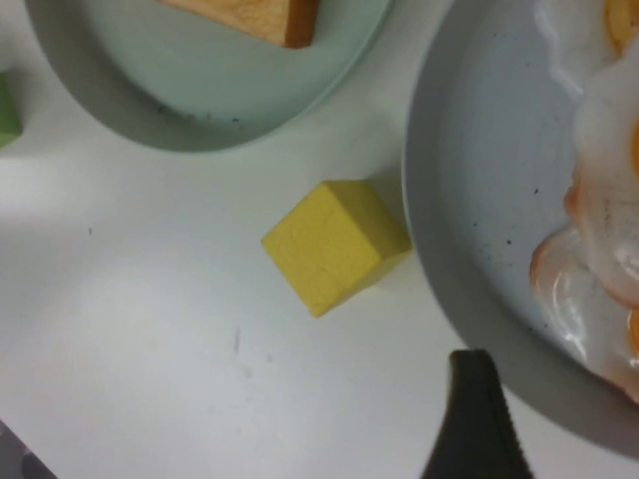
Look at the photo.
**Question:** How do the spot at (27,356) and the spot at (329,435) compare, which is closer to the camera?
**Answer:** spot at (329,435)

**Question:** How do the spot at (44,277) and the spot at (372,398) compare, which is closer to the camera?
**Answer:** spot at (372,398)

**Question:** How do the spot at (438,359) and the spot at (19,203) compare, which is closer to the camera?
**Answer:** spot at (438,359)

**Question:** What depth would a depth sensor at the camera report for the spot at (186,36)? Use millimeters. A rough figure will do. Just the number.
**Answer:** 265

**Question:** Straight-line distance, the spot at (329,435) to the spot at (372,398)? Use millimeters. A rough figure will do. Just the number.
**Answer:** 28

